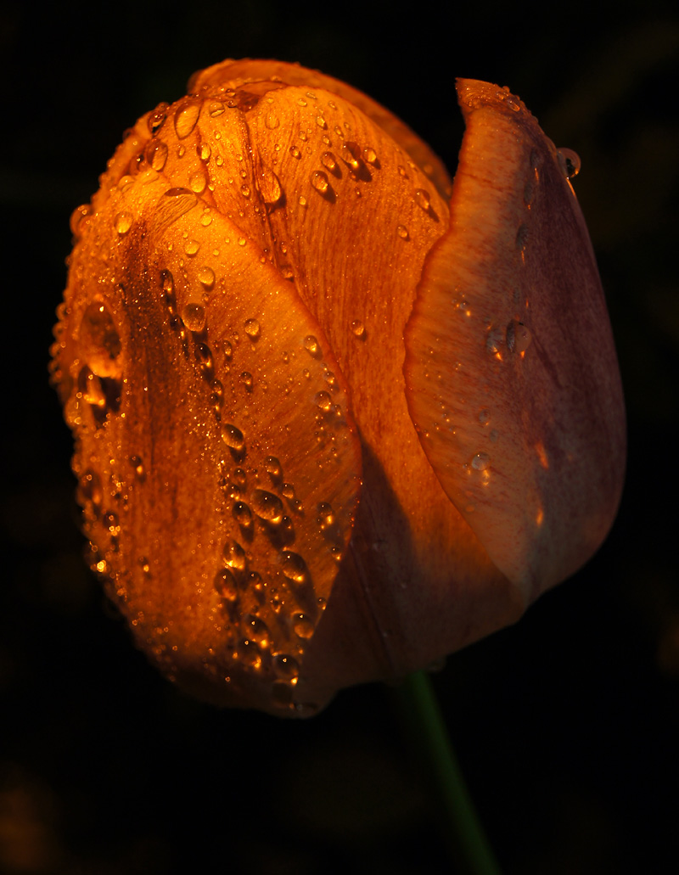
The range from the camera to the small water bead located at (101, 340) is 11 centimeters.
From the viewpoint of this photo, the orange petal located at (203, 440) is 11 centimeters away.
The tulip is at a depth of 10 centimeters.
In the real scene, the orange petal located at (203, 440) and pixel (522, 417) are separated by 3 centimeters, point to point.
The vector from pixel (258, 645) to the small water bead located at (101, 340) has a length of 3 centimeters.
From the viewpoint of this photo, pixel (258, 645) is 11 centimeters away.
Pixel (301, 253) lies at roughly 11 centimeters from the camera.
